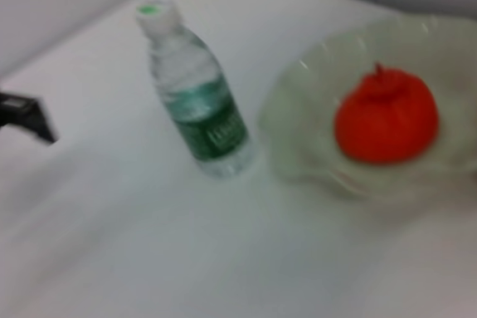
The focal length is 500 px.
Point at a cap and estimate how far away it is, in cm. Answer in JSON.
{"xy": [158, 17], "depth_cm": 38.5}
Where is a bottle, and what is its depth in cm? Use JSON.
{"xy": [191, 85], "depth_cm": 41.9}
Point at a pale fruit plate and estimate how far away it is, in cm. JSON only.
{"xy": [456, 55], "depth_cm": 46.2}
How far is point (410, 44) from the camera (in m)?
0.486
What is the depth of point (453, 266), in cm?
36.1
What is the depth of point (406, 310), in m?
0.351
